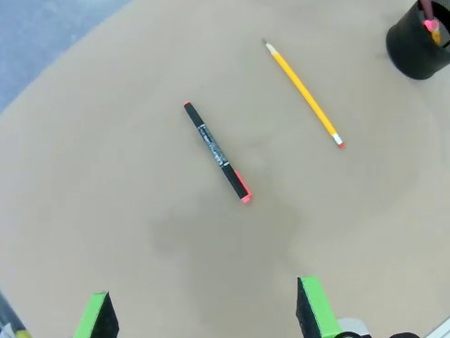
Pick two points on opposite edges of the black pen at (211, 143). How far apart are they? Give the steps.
Real size ≈ 13.3 cm
Endpoints: (186, 103), (248, 200)
Size in the image = √((248 − 186)² + (200 − 103)²) = 115 px
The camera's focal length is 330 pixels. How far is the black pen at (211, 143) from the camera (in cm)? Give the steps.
Depth = focal length × real size / size in the image = 330 × 13.3 / 115 = 38.2 cm
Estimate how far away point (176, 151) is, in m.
0.40
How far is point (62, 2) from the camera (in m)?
1.38
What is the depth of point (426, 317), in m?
0.36
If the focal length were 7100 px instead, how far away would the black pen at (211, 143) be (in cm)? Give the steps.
Depth = focal length × real size / size in the image = 7100 × 13.3 / 115 = 821.1 cm
